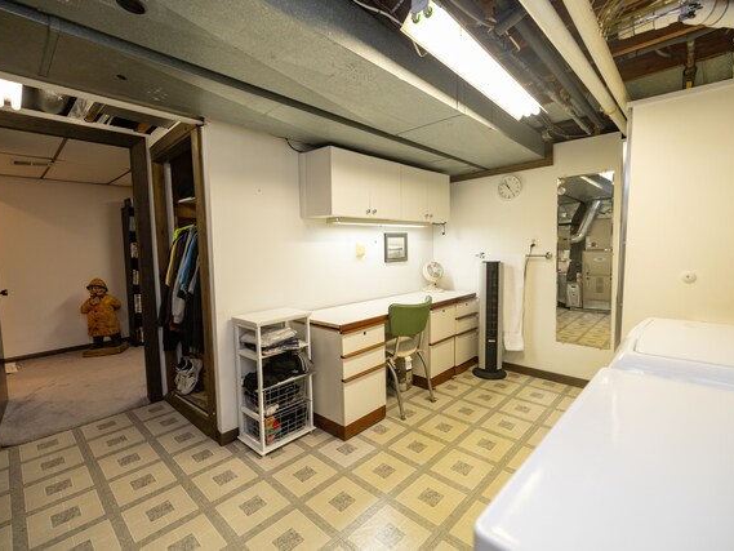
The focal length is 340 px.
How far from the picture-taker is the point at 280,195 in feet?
9.11

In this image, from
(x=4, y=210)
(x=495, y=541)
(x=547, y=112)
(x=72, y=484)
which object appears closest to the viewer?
(x=495, y=541)

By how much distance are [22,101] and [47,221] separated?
3.00 meters

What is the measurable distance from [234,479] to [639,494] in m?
2.19

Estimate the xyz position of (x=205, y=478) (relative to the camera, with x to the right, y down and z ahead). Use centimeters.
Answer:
(-100, 125, 215)

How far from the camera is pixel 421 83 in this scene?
184 cm

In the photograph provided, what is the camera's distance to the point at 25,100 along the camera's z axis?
2.41 metres

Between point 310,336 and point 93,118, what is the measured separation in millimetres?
2295

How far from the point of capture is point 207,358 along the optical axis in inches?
100

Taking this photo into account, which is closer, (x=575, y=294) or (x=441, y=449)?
(x=441, y=449)

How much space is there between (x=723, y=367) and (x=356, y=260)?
272 cm

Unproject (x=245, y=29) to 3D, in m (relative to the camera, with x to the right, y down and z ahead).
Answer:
(-0.46, -0.94, 1.32)

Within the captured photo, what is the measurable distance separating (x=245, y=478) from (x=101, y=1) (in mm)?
2380

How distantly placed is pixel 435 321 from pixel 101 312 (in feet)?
14.6

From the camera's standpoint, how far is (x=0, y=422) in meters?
2.88

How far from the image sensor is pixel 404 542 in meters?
1.64

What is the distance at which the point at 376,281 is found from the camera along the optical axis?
3.64 metres

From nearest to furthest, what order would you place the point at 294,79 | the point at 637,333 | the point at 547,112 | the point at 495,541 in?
the point at 495,541 → the point at 637,333 → the point at 294,79 → the point at 547,112

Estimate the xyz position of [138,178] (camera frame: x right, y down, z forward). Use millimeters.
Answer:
(-1969, -836, 3014)

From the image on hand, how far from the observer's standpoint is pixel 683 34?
1.74 m

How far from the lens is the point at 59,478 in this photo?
2.19 meters

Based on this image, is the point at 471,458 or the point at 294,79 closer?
the point at 294,79

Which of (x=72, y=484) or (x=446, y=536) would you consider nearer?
(x=446, y=536)
